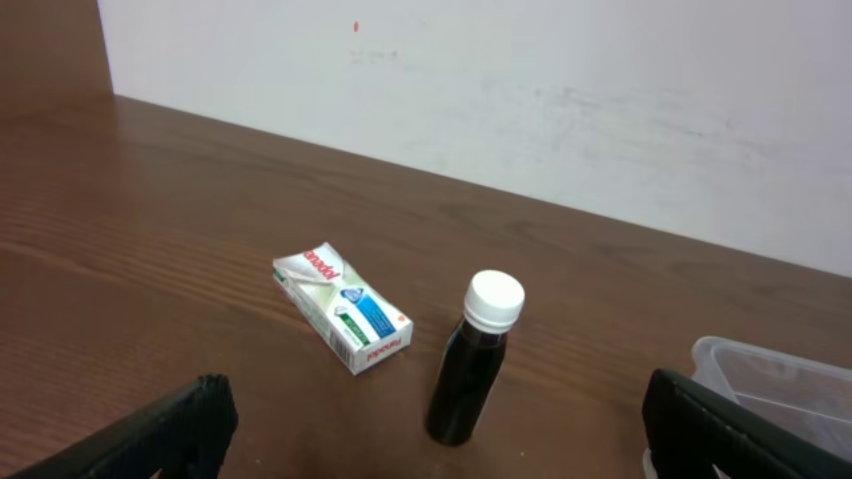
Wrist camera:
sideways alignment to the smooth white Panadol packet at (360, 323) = left by 4.7 centimeters
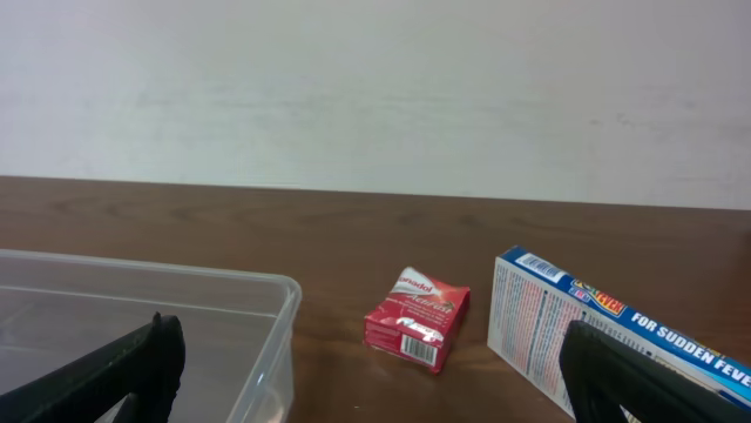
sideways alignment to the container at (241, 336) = left by 12.1 centimeters
